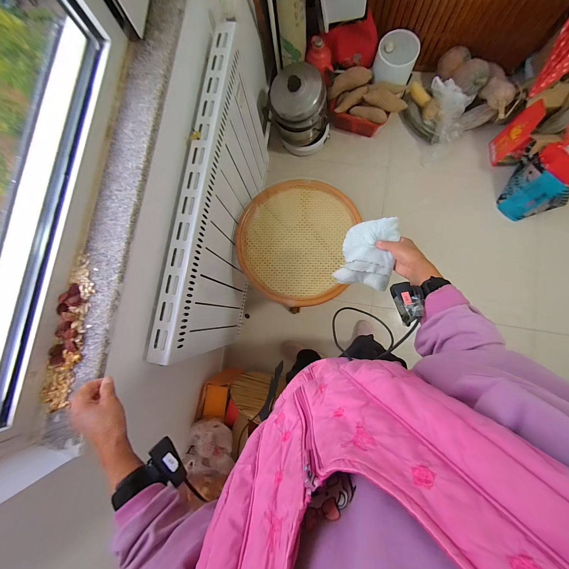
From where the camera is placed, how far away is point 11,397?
466 mm

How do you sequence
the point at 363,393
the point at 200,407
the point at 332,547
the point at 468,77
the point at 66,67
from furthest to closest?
the point at 468,77
the point at 200,407
the point at 66,67
the point at 363,393
the point at 332,547

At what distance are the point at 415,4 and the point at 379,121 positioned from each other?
1.631 feet

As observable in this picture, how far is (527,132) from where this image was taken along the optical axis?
1155mm

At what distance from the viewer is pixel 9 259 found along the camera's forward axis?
0.608 meters

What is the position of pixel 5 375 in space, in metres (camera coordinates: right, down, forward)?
(-0.524, 0.171, 0.476)

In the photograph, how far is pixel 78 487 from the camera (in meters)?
0.515

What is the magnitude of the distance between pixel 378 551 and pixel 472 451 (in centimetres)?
7.8

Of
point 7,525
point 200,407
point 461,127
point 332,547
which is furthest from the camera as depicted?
point 461,127

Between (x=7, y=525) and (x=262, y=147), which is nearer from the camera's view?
(x=7, y=525)

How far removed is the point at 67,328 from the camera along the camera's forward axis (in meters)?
0.507

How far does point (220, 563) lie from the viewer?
0.583 ft

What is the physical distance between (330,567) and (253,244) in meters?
0.850

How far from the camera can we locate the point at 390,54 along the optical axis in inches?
47.56

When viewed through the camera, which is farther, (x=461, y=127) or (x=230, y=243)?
(x=461, y=127)

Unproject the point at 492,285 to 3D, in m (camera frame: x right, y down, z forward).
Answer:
(1.194, 0.008, 1.460)

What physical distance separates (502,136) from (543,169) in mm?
286

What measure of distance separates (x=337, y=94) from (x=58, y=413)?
1653 millimetres

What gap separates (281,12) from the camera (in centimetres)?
107.3

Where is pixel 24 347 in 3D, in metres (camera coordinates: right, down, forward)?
(-0.489, 0.120, 0.479)

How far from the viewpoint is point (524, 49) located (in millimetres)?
1317

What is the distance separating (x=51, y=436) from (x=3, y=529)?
0.440 feet

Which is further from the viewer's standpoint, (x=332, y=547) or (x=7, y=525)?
(x=7, y=525)
